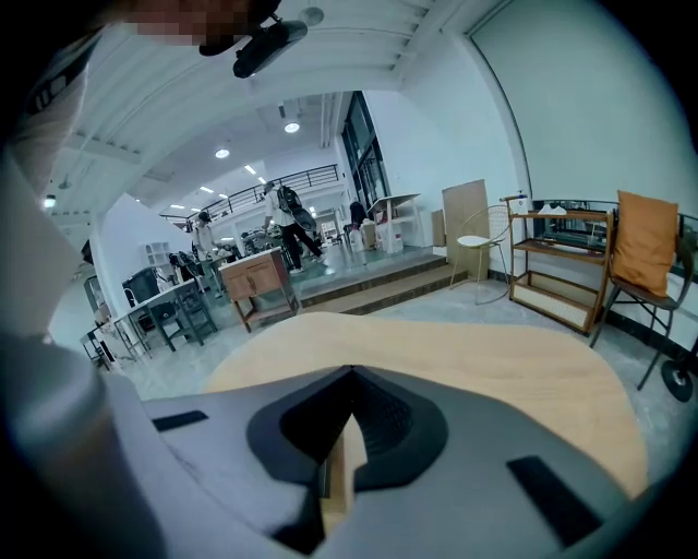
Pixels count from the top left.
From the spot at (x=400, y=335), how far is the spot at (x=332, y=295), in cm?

138 cm

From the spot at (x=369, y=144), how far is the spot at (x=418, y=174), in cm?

249 cm

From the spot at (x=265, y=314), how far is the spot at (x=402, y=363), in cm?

177 cm

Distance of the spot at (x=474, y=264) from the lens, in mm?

1537 mm

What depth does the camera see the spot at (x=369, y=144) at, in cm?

347 cm

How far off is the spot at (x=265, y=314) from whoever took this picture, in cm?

171 cm

